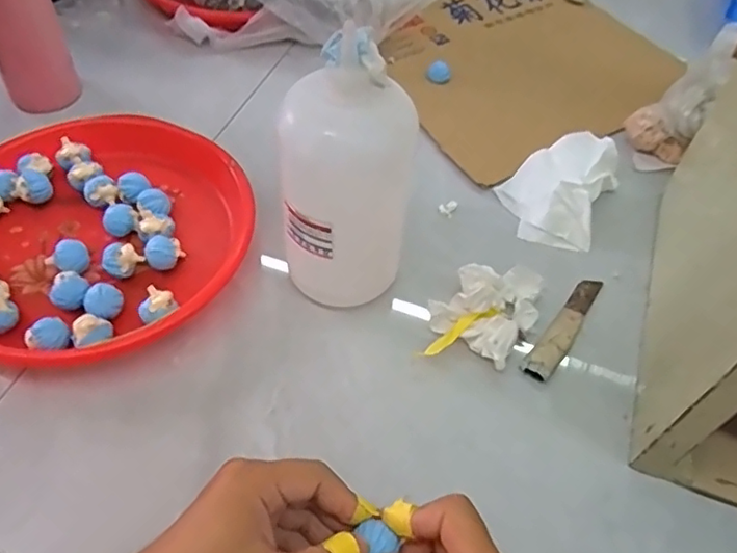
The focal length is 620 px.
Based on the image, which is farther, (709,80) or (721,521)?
(709,80)

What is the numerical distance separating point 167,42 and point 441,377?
1.667ft

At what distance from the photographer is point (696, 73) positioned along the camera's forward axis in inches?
22.94

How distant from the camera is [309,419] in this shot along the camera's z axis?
1.456ft

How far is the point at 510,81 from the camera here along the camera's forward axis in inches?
27.38

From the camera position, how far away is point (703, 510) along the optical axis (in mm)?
408

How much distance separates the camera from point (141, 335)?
439 millimetres

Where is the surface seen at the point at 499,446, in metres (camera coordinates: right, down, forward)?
(0.092, 0.119, 0.436)

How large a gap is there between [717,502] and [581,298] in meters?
0.177

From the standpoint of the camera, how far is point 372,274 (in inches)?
19.11

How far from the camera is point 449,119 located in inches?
26.08

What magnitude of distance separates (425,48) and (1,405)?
56.1 centimetres

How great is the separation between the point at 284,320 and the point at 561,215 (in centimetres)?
26.3

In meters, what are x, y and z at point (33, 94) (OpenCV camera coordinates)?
(-0.328, -0.179, 0.610)

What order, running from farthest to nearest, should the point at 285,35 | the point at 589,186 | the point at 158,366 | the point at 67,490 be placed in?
the point at 285,35 > the point at 589,186 > the point at 158,366 > the point at 67,490

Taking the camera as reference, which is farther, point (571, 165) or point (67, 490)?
point (571, 165)

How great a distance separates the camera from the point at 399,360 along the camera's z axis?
47.1 cm

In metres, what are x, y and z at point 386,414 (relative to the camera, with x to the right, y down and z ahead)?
(0.013, 0.099, 0.449)

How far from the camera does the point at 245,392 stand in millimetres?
450

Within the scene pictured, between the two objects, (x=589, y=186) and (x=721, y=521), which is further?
(x=589, y=186)

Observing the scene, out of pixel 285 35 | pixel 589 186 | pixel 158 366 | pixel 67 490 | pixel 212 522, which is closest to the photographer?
pixel 212 522

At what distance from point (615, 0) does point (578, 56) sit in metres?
0.161

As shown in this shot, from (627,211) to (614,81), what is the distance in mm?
191
